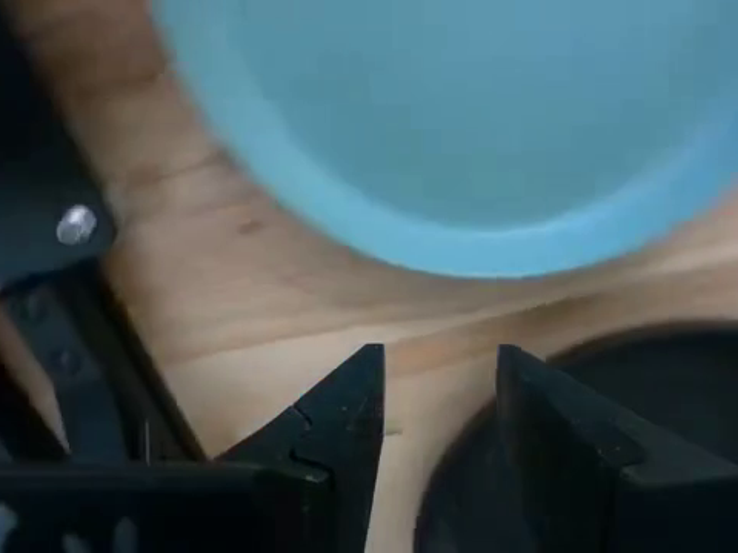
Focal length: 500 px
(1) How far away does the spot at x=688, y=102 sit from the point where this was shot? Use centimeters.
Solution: Maybe 15.4 centimeters.
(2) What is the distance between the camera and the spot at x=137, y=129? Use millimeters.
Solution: 167 millimeters from the camera.
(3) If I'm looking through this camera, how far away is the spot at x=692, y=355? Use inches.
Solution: The spot at x=692, y=355 sits about 7.5 inches away.
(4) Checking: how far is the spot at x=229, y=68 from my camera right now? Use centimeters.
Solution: Depth: 15.3 centimeters.
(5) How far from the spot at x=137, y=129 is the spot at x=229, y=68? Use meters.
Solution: I'd say 0.039 meters.
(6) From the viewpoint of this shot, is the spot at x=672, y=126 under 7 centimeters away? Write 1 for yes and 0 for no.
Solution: 0
